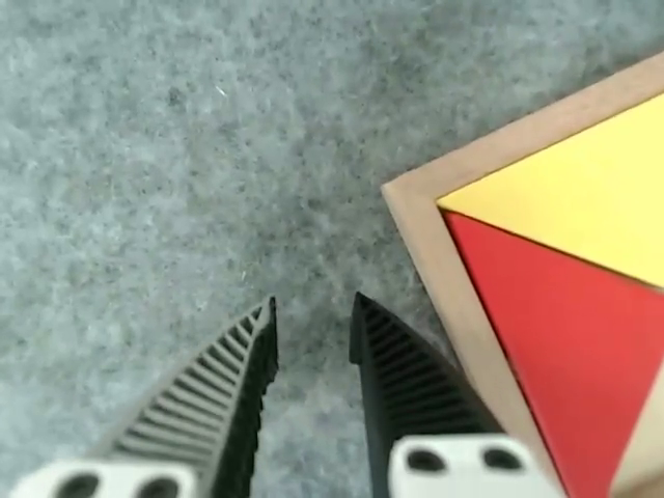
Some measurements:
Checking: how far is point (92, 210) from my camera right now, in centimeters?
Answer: 12.2
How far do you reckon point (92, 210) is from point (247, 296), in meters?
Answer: 0.045
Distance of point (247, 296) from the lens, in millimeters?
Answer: 125
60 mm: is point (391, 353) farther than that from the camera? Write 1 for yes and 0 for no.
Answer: 1
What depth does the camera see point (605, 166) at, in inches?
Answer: 4.7
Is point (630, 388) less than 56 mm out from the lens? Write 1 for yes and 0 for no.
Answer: 0
